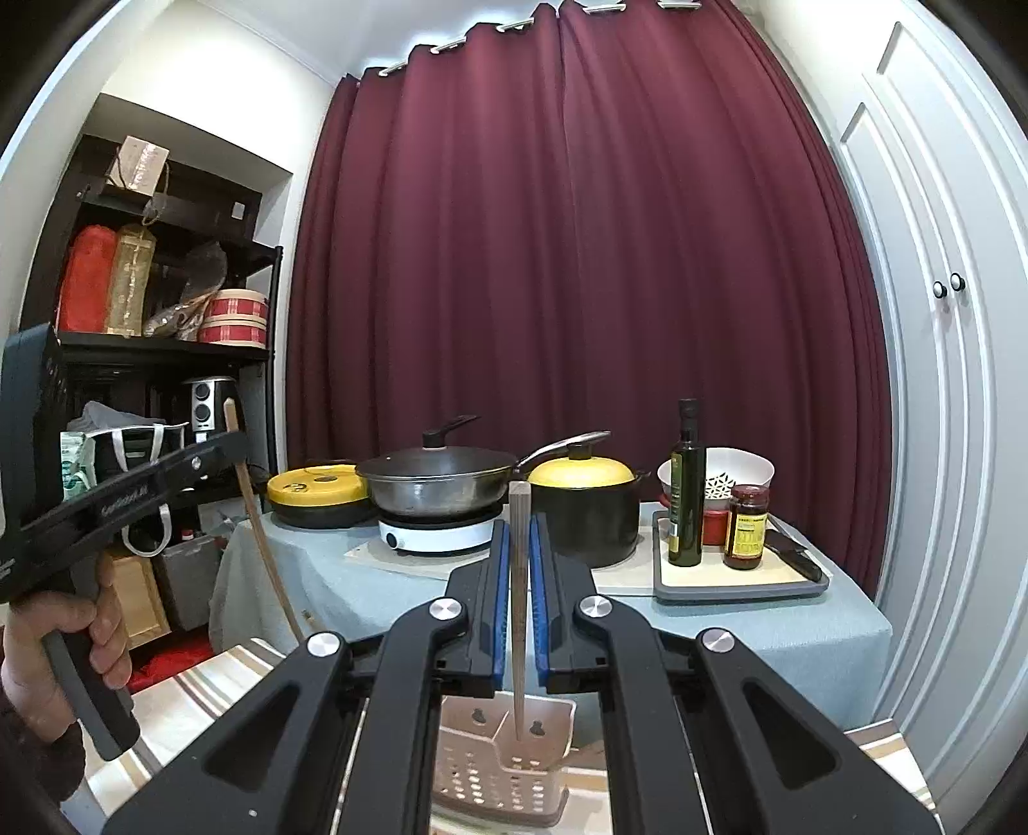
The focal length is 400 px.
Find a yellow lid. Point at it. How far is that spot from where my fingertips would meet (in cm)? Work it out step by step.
Where the fingertips would meet: pixel (523, 542), depth ≈ 12.9 cm
Yellow lid: pixel (572, 474), depth ≈ 64.3 cm
Ahead = object depth - fingertip depth = 64.3 - 12.9 = 51.4 cm
Right of the fingertips ≈ 8.6 cm
Down from the fingertips ≈ 3.0 cm
Total distance = √(ahead² + right² + down²) = √(51.4² + 8.6² + 3.0²) = 52.2 cm
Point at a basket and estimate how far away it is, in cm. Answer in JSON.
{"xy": [490, 772], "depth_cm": 24.2}
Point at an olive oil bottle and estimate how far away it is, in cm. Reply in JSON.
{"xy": [687, 453], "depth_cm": 56.8}
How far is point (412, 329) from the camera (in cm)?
111.2
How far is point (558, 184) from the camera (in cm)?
94.1
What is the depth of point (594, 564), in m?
0.637
